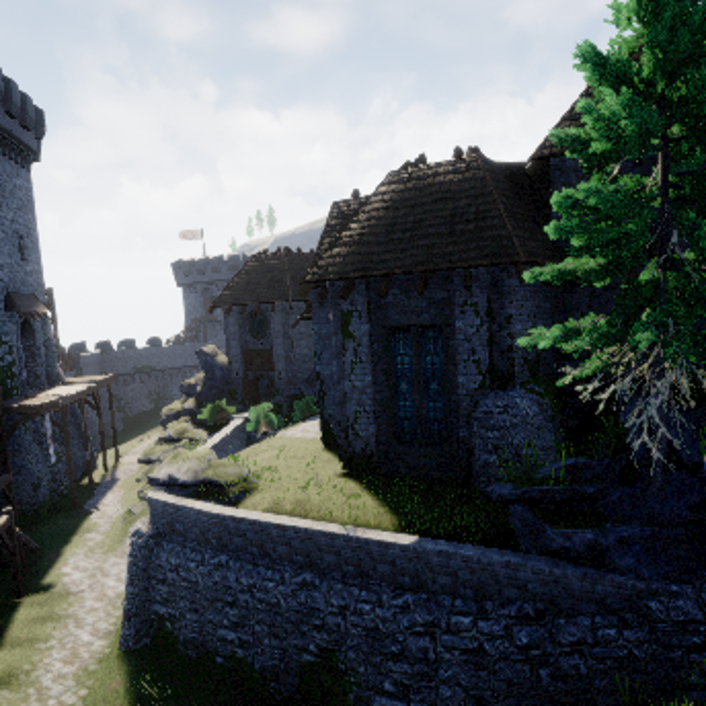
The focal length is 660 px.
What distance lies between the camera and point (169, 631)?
1788cm

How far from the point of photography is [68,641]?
68.1 ft

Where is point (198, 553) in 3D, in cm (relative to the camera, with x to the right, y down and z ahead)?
(-404, 533, 1750)

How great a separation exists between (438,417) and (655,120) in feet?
34.0

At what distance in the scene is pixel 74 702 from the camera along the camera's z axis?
17.4 m

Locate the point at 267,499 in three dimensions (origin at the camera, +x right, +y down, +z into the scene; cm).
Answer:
(-228, 407, 1812)

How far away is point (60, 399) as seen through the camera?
111ft

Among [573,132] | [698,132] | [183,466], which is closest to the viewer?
[698,132]

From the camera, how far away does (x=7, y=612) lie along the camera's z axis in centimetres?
2292

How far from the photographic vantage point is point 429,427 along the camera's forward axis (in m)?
18.6

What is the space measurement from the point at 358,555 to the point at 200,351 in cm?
3367

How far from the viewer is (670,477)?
11508 mm

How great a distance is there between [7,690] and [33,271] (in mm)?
29158

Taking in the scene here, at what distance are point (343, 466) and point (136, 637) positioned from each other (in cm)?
758

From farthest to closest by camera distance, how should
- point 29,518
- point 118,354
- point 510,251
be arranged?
point 118,354
point 29,518
point 510,251

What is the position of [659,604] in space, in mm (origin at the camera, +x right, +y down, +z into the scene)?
(5208, 4264, 10477)

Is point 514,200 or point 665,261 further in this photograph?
point 514,200

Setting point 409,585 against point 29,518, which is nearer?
point 409,585

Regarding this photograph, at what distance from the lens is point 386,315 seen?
1904cm

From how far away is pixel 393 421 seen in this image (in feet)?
63.3

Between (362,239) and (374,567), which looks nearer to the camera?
(374,567)

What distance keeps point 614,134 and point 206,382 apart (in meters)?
37.4

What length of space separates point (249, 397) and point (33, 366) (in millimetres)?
12627
